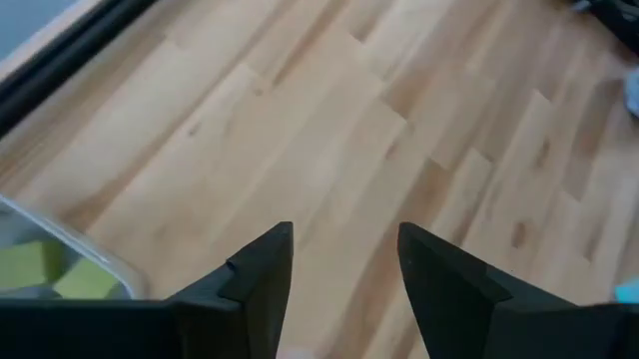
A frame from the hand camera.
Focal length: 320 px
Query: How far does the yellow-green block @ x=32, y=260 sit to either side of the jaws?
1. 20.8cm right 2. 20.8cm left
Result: 2. 20.8cm left
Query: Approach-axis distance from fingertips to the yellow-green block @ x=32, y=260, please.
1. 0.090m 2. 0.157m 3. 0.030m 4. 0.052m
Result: 1. 0.090m
